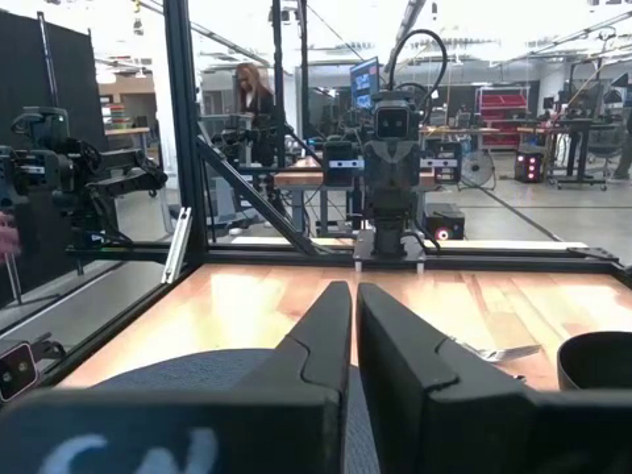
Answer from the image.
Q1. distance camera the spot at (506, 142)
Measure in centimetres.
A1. 463.0 cm.

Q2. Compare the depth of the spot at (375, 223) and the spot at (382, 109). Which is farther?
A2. The spot at (375, 223).

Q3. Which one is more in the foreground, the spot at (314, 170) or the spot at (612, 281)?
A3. The spot at (612, 281).

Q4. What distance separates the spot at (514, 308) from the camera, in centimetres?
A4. 59.4 cm.

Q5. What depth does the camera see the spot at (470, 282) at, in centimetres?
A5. 69.5 cm.

